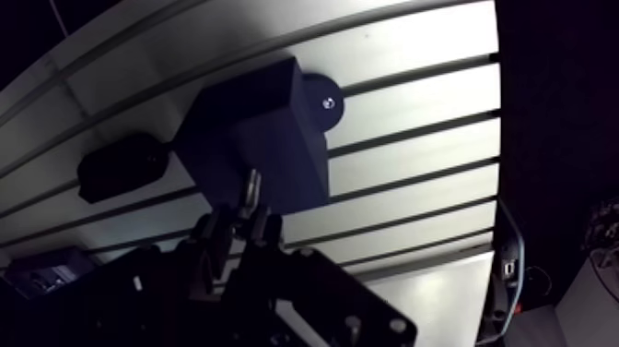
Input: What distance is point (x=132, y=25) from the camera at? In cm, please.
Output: 21.4 cm
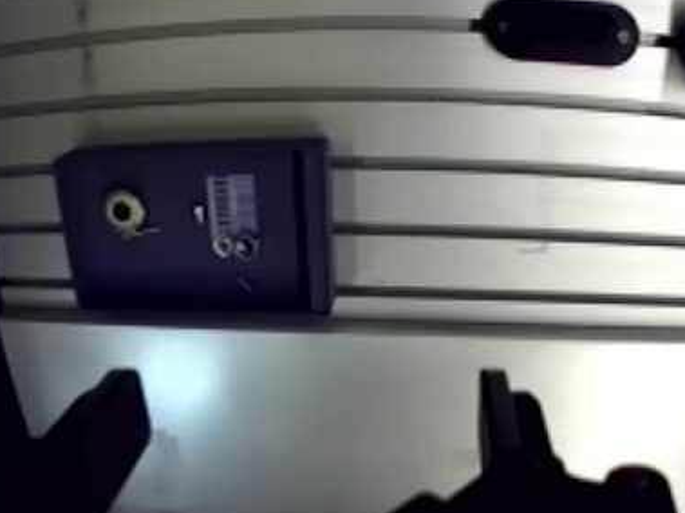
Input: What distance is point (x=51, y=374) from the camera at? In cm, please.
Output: 58.1 cm
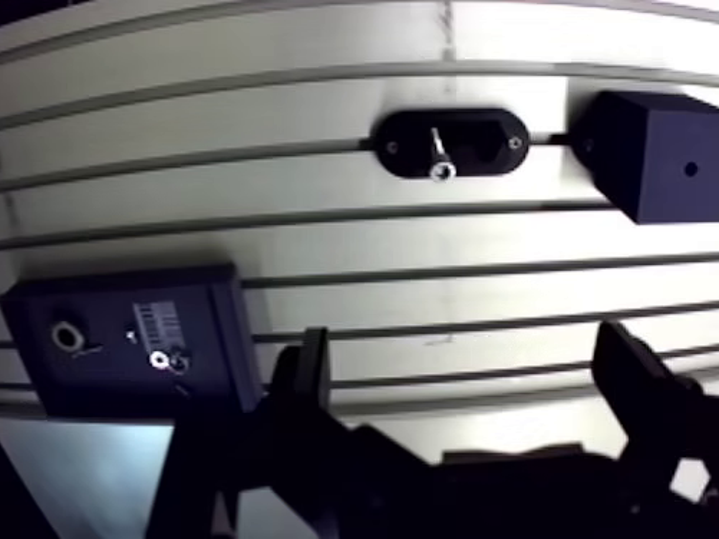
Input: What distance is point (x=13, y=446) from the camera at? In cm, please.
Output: 48.0 cm
